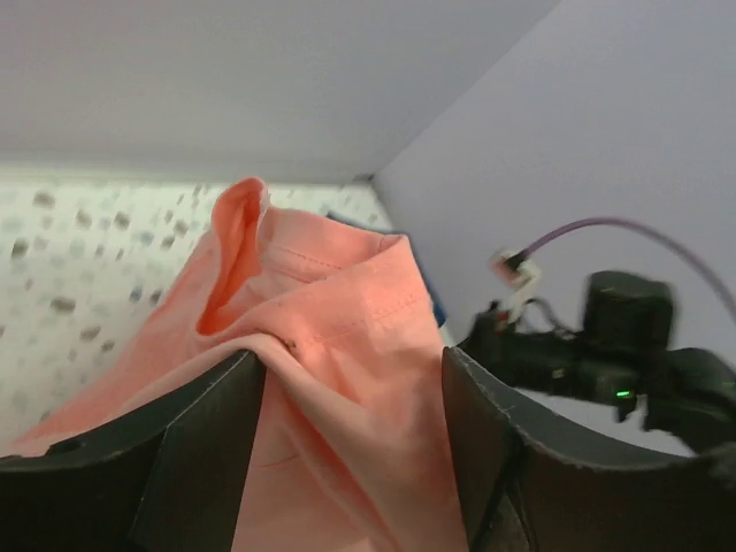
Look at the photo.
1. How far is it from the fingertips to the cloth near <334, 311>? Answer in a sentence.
The Euclidean distance from the gripper fingertips to the cloth near <334, 311> is 0.015 metres.
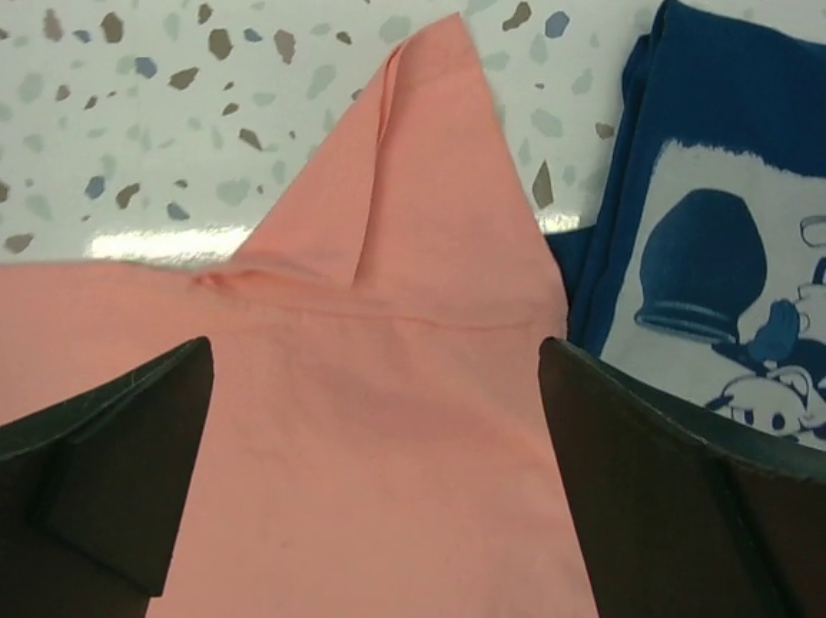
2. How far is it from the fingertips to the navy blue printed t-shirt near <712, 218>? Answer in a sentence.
The Euclidean distance from the gripper fingertips to the navy blue printed t-shirt near <712, 218> is 0.225 metres.
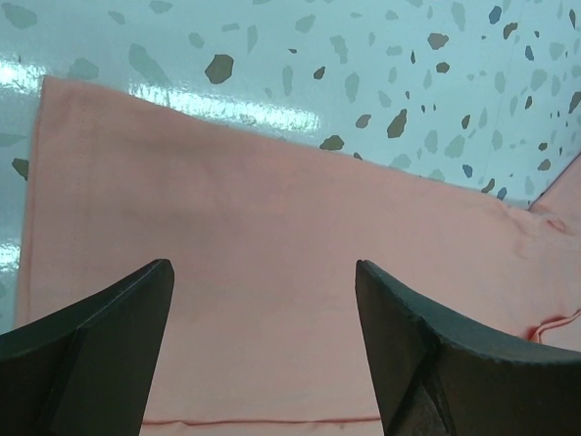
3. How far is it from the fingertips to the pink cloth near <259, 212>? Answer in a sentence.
The Euclidean distance from the gripper fingertips to the pink cloth near <259, 212> is 0.106 metres.
